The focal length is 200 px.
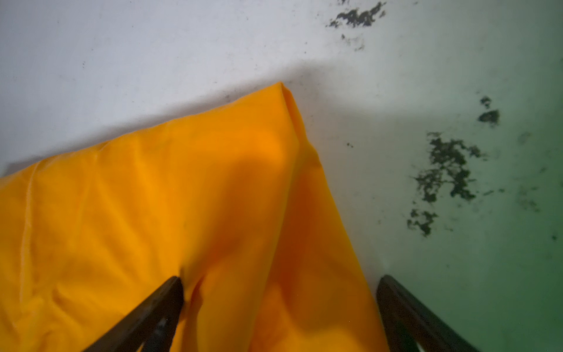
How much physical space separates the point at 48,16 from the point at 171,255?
0.804ft

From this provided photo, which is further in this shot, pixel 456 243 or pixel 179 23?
pixel 179 23

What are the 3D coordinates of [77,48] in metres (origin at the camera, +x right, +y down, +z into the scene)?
(-0.172, -0.098, 0.166)

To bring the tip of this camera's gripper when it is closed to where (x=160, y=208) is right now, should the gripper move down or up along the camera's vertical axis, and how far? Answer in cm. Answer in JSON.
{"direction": "up", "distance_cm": 3.2}

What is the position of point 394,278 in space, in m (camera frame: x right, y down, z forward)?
(0.052, 0.045, 0.089)

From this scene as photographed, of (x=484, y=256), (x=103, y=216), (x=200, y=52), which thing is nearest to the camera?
(x=484, y=256)

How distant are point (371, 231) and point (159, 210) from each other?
11.2 cm

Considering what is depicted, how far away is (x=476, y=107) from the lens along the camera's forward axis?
93 millimetres

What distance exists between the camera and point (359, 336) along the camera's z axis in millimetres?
90

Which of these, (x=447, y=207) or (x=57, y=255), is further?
(x=57, y=255)

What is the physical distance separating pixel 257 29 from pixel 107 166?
11.9 cm

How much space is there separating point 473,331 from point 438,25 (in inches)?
5.39

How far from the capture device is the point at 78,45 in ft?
0.547

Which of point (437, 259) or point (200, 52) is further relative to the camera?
point (200, 52)

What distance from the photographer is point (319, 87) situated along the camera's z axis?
113 mm

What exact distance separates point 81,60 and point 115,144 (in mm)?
109

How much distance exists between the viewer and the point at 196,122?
0.350 ft

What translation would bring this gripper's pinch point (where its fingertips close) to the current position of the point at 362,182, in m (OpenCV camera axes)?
(0.044, -0.046, 0.009)

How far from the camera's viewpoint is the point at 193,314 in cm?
9.2

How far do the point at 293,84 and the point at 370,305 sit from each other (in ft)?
0.378

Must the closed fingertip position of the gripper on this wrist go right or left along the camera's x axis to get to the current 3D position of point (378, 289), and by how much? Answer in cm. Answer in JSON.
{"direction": "right", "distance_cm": 4.8}

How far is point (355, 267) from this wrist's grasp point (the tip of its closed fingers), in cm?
3.9

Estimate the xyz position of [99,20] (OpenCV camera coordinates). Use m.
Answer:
(-0.149, -0.117, 0.162)

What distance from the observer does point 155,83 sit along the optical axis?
141 mm

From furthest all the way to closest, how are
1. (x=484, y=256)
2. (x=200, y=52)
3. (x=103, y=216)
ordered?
(x=200, y=52) > (x=103, y=216) > (x=484, y=256)

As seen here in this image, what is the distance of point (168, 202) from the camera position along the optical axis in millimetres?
104

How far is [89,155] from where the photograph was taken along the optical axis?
4.75 inches
